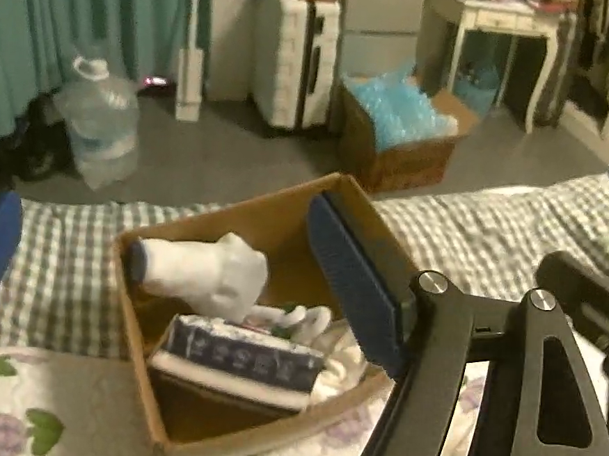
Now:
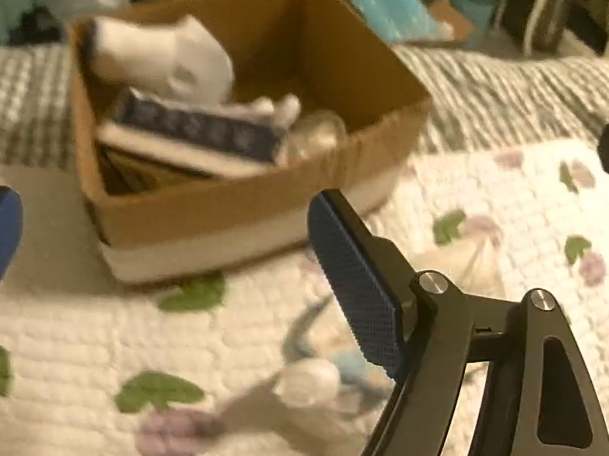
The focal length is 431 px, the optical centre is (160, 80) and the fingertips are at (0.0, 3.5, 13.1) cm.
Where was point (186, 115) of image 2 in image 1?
[233, 348]
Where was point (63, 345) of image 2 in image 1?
out of view
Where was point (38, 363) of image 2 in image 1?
out of view
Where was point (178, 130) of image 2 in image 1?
[226, 363]
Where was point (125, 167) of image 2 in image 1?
[175, 385]
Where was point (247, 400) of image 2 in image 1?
out of view
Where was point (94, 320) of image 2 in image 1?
out of view
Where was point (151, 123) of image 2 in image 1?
[202, 357]
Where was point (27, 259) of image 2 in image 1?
[83, 448]
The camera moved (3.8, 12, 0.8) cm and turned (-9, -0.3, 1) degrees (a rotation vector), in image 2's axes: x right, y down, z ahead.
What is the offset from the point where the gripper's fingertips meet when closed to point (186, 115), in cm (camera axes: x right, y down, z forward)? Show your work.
Match in image 1: (233, 348)
Lens distortion: too large to triangulate
Depth: about 26.6 cm
Right of the camera = (x - centre x) * depth / focal length = (186 - 160) * 26.6 / 431 = 1.6 cm
Down from the camera = (y - centre y) * depth / focal length = (115 - 80) * 26.6 / 431 = 2.2 cm
Offset = (right, down, depth) - fingertips = (1.6, 2.2, 26.6) - (0.0, 3.5, 13.1) = (1.6, -1.3, 13.5) cm
Would closing now pinch that exact spot? no
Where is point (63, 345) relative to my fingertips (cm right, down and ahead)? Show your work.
Match in image 1: out of view, so can't triangulate
Depth: about 22.9 cm
Right of the camera: about -6.1 cm
Down from the camera: about 16.7 cm
Offset = (right, down, depth) - fingertips = (-6.1, 16.7, 22.9) - (0.0, 3.5, 13.1) = (-6.1, 13.2, 9.8) cm
Would closing now pinch that exact spot? no
